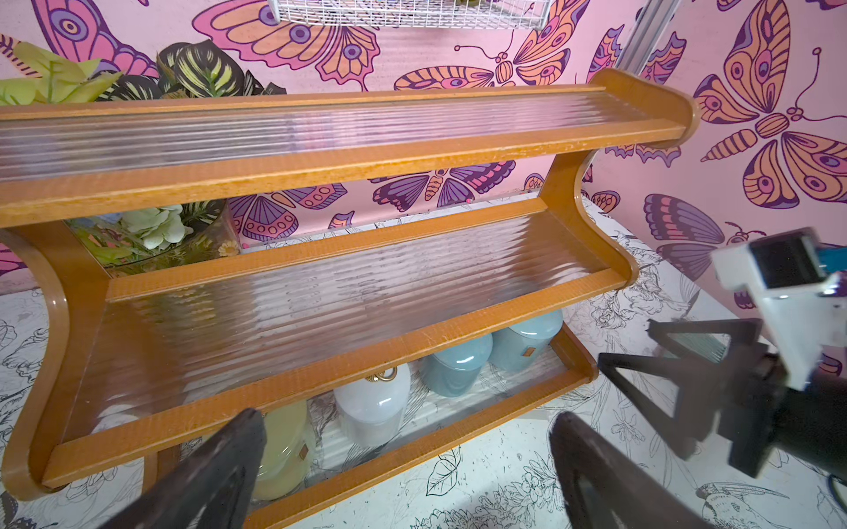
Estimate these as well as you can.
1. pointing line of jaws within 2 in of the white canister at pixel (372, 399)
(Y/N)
N
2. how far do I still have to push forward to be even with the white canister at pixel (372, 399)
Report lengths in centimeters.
12.3 cm or so.
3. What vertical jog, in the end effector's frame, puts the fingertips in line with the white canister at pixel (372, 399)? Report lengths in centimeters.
You'd move 13.9 cm down.
